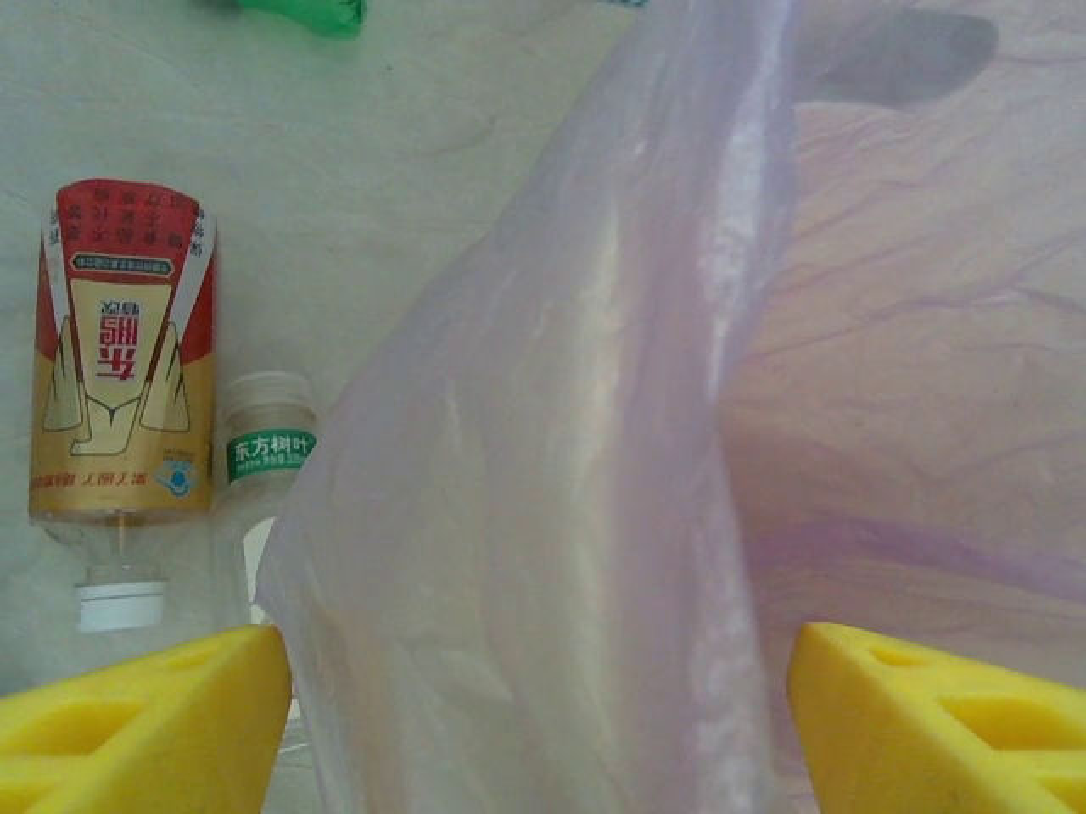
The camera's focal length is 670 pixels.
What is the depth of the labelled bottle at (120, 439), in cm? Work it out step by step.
Physical size ≈ 18.2 cm
Edges: (117, 630), (126, 183)
Apparent size = √((126 - 117)² + (630 - 183)²) = 447 px
Distance from the camera = focal length × physical size / apparent size = 670 × 18.2 / 447 = 27.3 cm
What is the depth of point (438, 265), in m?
0.390
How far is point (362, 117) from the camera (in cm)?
40.0
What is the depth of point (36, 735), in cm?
6.6
